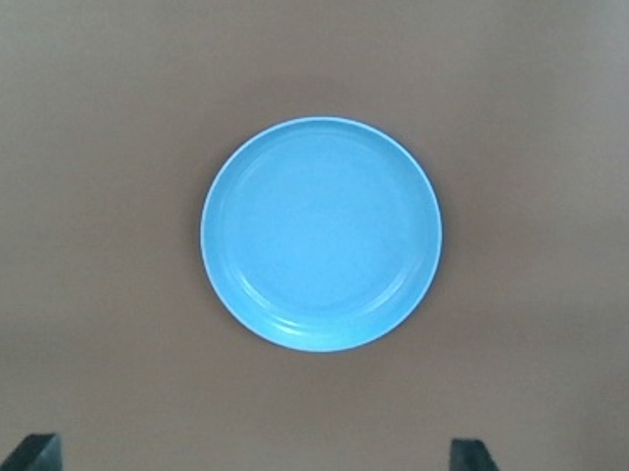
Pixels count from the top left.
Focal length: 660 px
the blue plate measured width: 198 millimetres
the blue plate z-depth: 554 millimetres
